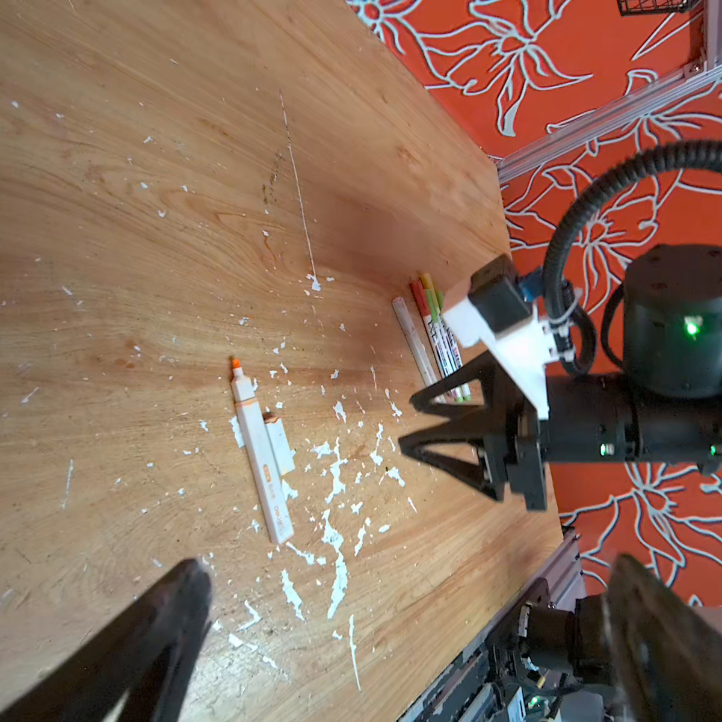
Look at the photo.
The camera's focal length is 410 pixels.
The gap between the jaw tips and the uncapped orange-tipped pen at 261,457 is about 8.0 in.
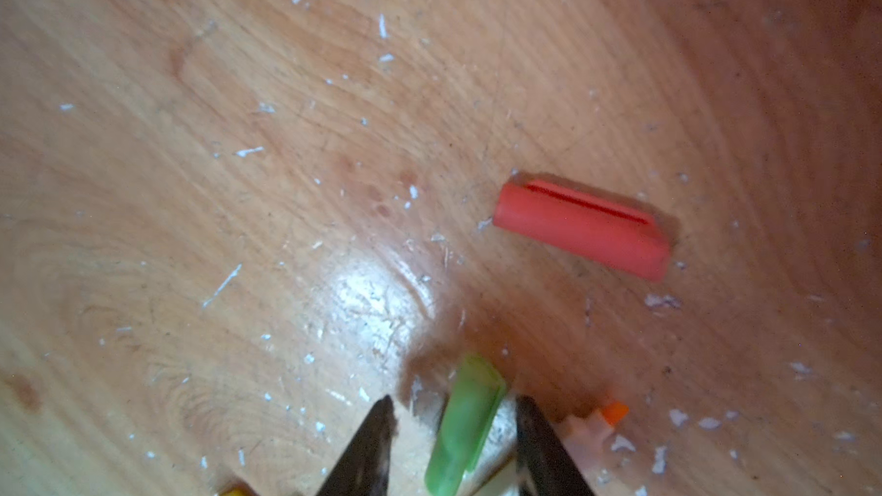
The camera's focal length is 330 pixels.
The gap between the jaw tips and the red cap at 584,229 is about 2.4 in.
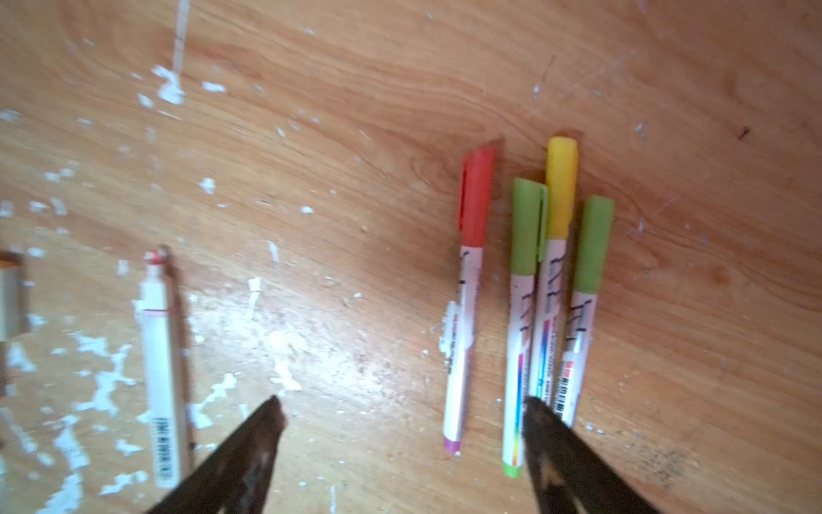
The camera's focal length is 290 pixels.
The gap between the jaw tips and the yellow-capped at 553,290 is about 3.4 in.
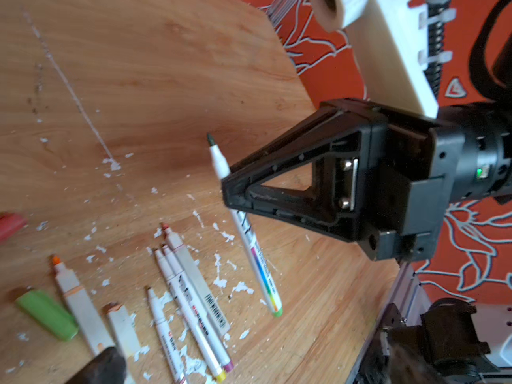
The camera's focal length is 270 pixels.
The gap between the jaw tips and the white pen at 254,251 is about 3.2 in.
